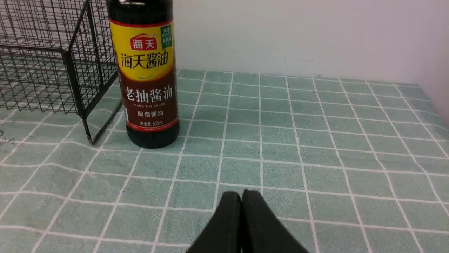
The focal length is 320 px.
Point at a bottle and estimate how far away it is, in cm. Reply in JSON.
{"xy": [141, 18], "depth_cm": 27.8}
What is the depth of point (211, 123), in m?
0.440
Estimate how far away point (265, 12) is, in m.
0.519
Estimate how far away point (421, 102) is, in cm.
52.5
